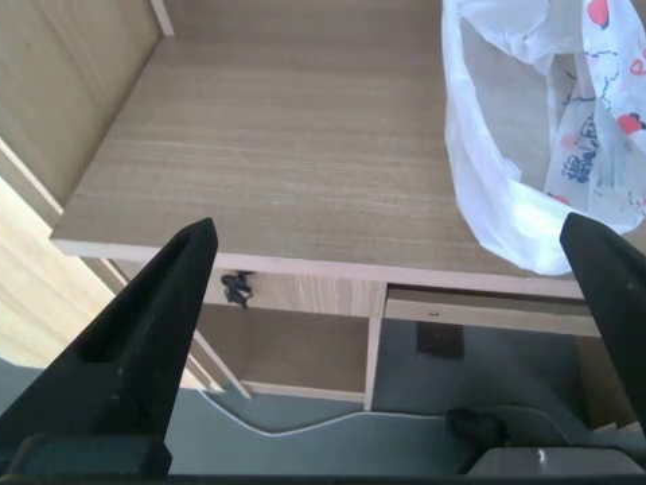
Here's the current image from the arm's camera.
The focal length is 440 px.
I need to know if the bag at pixel (561,121) is closer than 30 cm to the camera. Yes or no? No
Checking: how far is the bag at pixel (561,121) from pixel (249,421)? I need it in cm. 87.4 cm
Distance of pixel (560,159) from the lens? I need it in cm. 44.8 cm
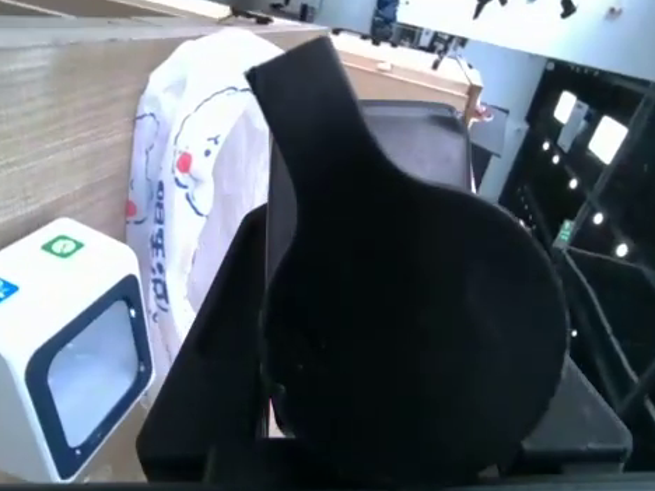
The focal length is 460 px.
I need to know if the shopping bag at pixel (195,160) is closer than 55 cm to the camera. Yes or no? Yes
Checking: how far is pixel (188,207) from the scanner at pixel (42,342)? I need it in cm. 12.6 cm
Distance of pixel (171,72) from the lens? I need it in cm. 31.8 cm
